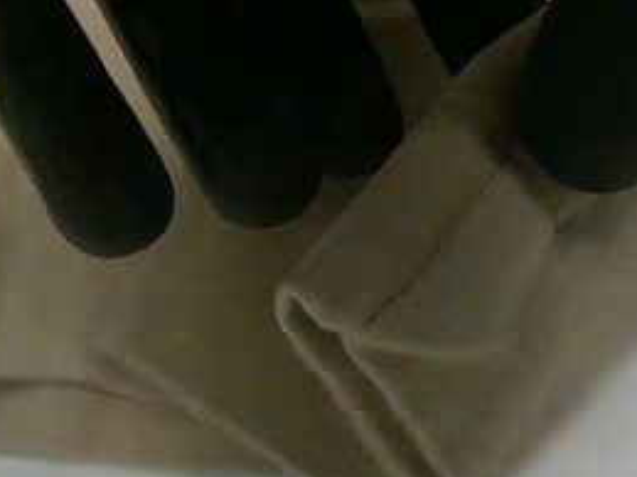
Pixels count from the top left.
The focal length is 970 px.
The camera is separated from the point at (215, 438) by 7.8 inches.
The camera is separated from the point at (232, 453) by 7.7 inches.
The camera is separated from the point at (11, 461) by 8.1 inches.
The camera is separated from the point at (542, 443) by 7.1 inches.
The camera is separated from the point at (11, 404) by 8.3 inches.
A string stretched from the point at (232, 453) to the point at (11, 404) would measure 2.0 inches.
